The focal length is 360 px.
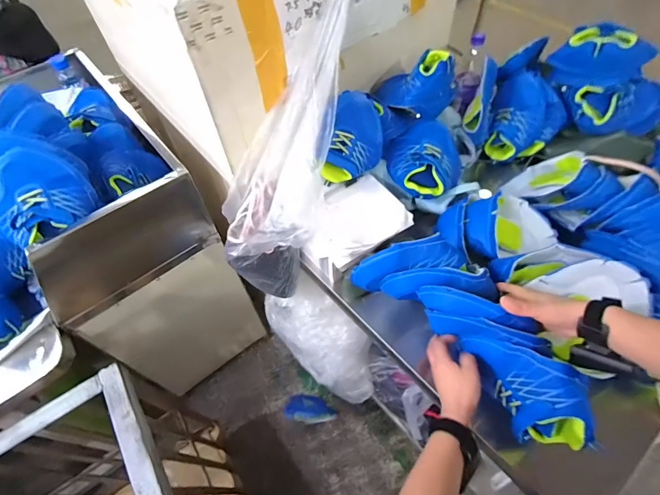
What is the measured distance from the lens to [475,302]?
534 mm

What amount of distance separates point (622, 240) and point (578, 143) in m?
0.386

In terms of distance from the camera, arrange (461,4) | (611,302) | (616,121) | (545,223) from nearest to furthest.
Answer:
(611,302), (545,223), (616,121), (461,4)

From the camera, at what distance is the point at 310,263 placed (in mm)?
791

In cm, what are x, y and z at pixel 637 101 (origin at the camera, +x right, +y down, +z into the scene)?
(68.7, -32.5, 85.1)

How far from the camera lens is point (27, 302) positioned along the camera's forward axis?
802 mm

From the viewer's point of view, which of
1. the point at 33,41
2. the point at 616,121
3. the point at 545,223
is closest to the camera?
the point at 545,223

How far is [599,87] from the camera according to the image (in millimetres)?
840

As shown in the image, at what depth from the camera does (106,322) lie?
0.873 meters

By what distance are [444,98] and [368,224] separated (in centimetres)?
33.1

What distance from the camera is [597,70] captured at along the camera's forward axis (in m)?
0.816

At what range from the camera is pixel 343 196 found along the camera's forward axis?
761 mm

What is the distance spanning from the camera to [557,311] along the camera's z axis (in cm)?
50.8

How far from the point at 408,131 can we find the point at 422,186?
0.129 m

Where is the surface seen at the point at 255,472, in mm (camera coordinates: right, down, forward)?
(-268, 801, 1227)

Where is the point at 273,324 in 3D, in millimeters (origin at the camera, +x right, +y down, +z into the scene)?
(-168, 226, 1033)

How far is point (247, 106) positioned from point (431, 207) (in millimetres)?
433

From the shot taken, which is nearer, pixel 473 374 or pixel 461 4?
pixel 473 374

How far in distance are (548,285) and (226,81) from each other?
634 mm

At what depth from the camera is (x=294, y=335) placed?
0.979 metres

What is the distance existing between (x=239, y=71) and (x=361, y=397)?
33.50 inches

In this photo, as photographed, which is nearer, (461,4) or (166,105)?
(166,105)

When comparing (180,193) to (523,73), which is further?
(180,193)
